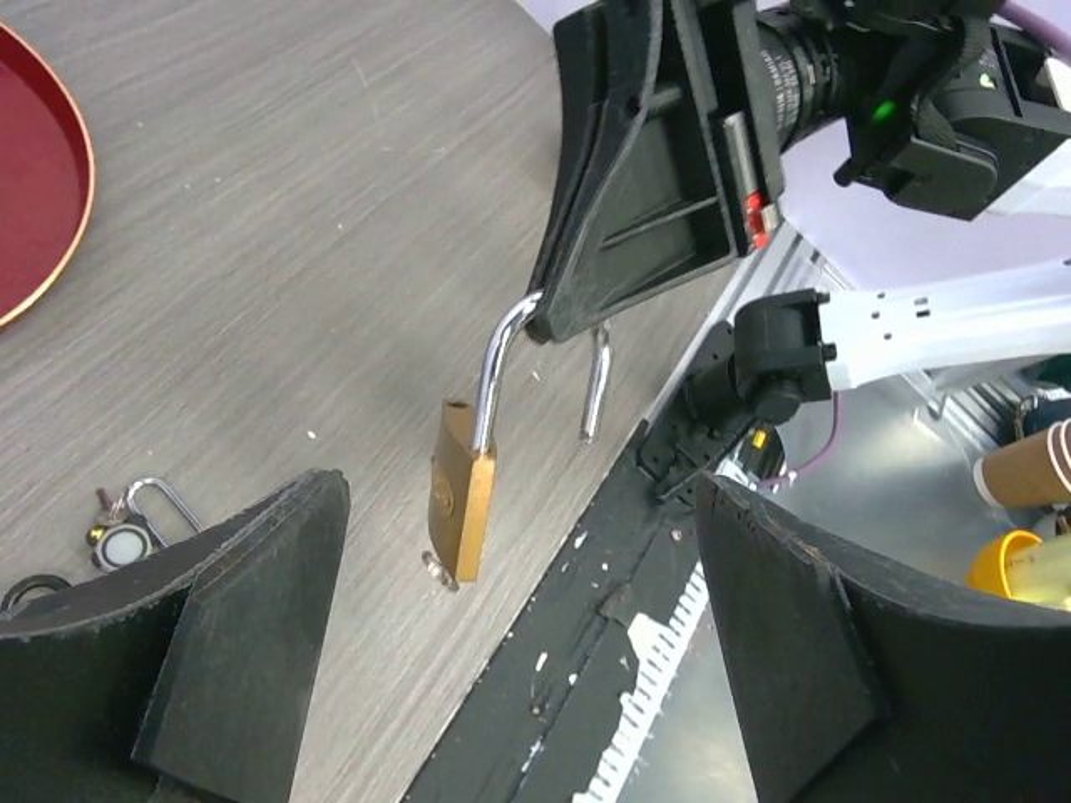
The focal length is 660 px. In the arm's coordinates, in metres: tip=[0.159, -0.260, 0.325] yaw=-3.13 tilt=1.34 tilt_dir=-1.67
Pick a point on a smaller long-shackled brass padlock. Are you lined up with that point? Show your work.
Smaller long-shackled brass padlock: pixel (462, 460)
Going straight down, the gripper lands at: (317, 626)
Gap right in the image ≈ 0.013 m
Gap up in the image ≈ 0.035 m
Image right, in the arm's axes = (cos(yaw), sin(yaw)) = (cos(-3.13), sin(-3.13)) = (-1.000, -0.012)
Image up, in the arm's axes = (-sin(yaw), cos(yaw)) = (0.012, -1.000)
Move = gap right × image right + gap up × image up = 0.013 × (-1.000, -0.012) + 0.035 × (0.012, -1.000) = (-0.013, -0.035) m
Target = tip + move = (0.159, -0.260) + (-0.013, -0.035) = (0.146, -0.295) m
Length of the move = √((-0.013)² + (-0.035)²) = 0.037 m
Lined up (within 0.02 m)? 0.037 ≥ 0.02, so no
